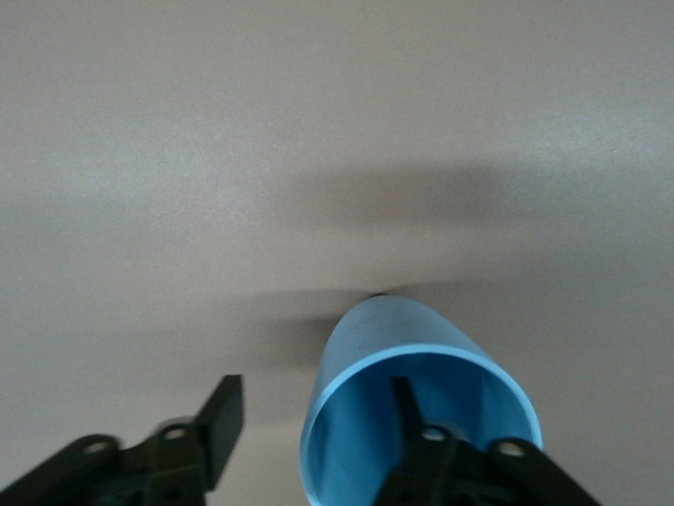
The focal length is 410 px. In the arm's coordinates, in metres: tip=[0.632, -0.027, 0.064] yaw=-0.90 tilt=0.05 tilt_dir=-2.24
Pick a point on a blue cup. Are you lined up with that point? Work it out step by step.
Blue cup: pixel (390, 336)
Going straight down, the gripper lands at: (314, 412)
Gap right in the image ≈ 0.026 m
Gap up in the image ≈ 0.042 m
Image right, in the arm's axes = (cos(yaw), sin(yaw)) = (cos(-0.90), sin(-0.90)) = (0.622, -0.783)
Image up, in the arm's axes = (-sin(yaw), cos(yaw)) = (0.783, 0.622)
Move = gap right · image right + gap up · image up = 0.026 · (0.622, -0.783) + 0.042 · (0.783, 0.622) = (0.049, 0.006) m
New position = tip + move = (0.632, -0.027) + (0.049, 0.006) = (0.681, -0.021) m
Distance to move = √(0.049² + 0.006²) = 0.049 m
Lined up (within 0.02 m)? 0.049 ≥ 0.02, so no
